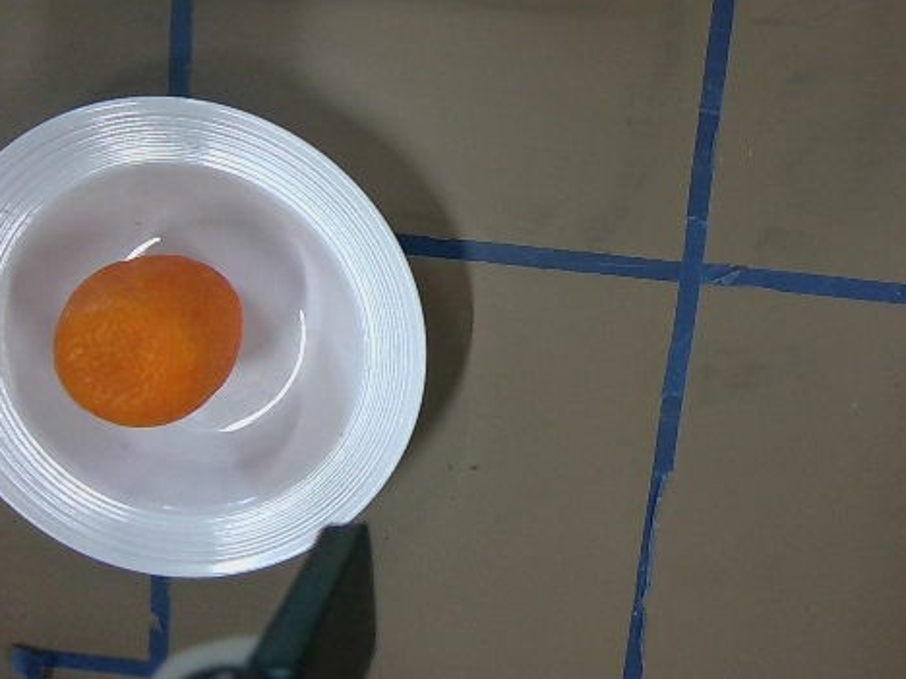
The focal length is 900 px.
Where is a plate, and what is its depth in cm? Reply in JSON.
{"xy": [223, 490], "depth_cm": 42.9}
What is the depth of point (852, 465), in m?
0.446
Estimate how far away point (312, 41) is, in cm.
40.9
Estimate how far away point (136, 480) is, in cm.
42.5
